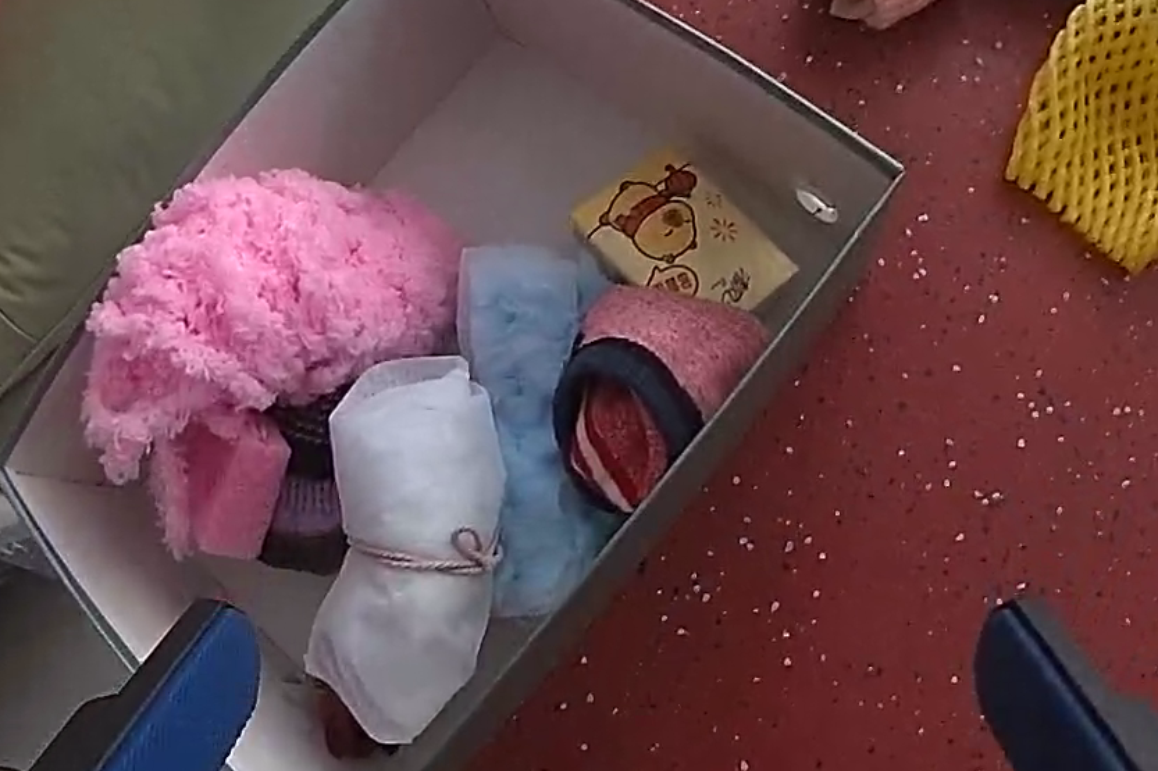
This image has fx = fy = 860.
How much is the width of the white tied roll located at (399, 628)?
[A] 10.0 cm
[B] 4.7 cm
[B] 4.7 cm
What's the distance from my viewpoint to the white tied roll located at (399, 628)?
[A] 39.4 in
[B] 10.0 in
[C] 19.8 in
[B] 10.0 in
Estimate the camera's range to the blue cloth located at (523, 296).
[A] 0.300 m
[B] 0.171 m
[A] 0.300 m
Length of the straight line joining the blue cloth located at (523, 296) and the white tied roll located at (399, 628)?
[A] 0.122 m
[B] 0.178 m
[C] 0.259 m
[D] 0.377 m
[A] 0.122 m
